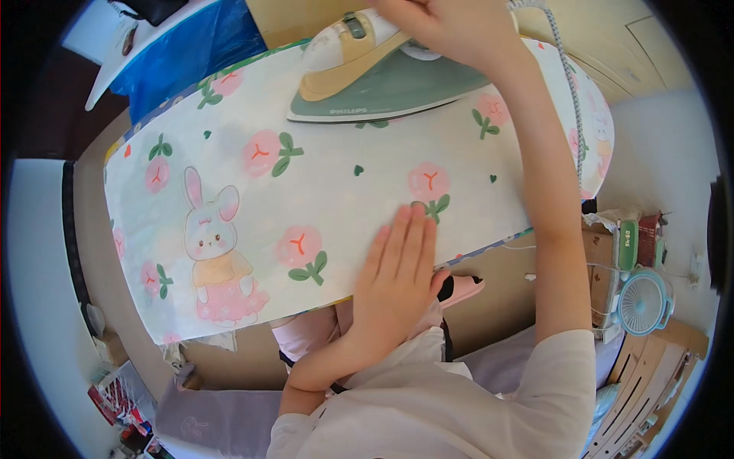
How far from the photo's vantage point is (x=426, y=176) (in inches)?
9.15

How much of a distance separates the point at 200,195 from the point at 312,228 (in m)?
0.130

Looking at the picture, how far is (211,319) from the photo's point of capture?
218 mm

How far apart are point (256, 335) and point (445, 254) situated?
0.788 m

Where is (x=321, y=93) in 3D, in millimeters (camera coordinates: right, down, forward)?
(-37, -116, 165)

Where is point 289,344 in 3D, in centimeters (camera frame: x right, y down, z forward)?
(-14.7, 20.9, 39.8)

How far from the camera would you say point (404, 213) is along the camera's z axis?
232mm

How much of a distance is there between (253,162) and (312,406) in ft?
1.133

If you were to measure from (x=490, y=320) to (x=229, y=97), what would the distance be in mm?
1225

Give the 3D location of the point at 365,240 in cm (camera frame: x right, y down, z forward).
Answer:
(-0.2, 0.5, 23.6)

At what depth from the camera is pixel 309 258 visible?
229 millimetres

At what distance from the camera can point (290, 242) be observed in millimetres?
225

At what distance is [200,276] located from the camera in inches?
8.26

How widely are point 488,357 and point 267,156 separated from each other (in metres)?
0.787

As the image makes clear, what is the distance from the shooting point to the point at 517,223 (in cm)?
24.9

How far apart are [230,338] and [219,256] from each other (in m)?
0.728

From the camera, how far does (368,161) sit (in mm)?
225

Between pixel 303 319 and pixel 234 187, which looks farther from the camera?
pixel 303 319

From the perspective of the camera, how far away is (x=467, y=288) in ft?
2.360

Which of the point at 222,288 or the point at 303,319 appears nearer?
the point at 222,288
